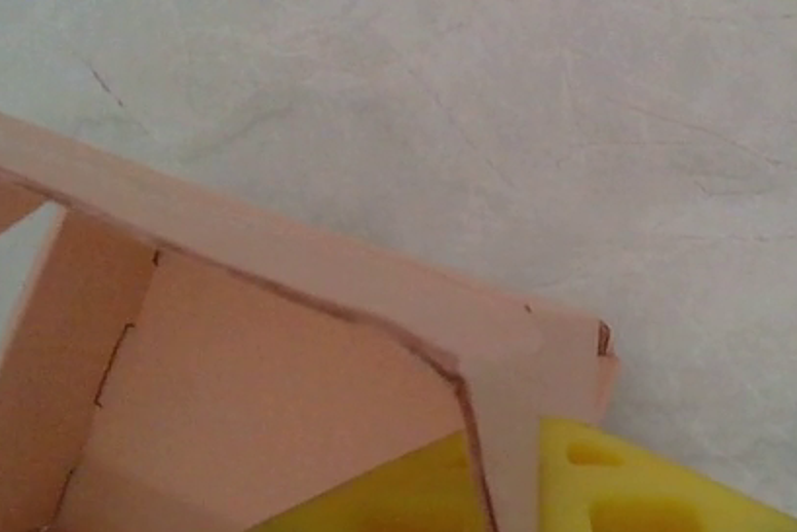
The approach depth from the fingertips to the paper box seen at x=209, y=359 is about 4.3 inches.
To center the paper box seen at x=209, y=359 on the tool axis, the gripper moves 3.7 inches to the left and 3.0 inches down.
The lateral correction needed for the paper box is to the left.
